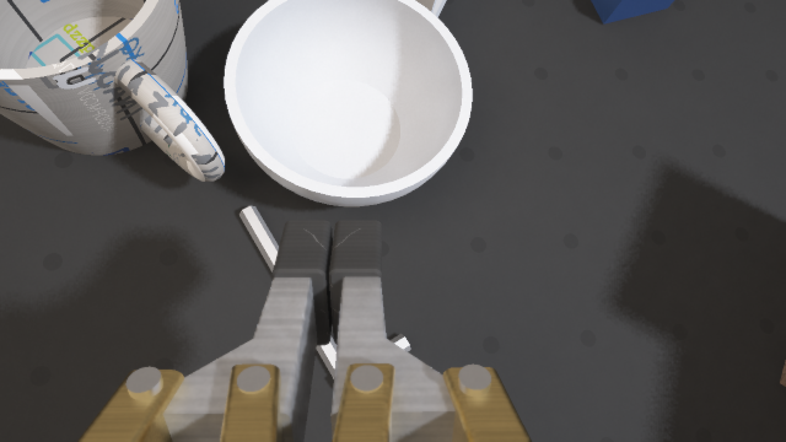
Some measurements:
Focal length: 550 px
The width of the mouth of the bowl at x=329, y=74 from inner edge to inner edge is 3.0 inches.
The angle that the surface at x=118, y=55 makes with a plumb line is 1 deg.
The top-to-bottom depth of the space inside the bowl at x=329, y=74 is 1.3 inches.
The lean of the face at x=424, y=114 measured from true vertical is 39 deg.
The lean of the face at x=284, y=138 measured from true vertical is 48 deg.
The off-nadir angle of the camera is 19 deg.
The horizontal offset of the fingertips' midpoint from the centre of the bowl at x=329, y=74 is 2.9 inches.
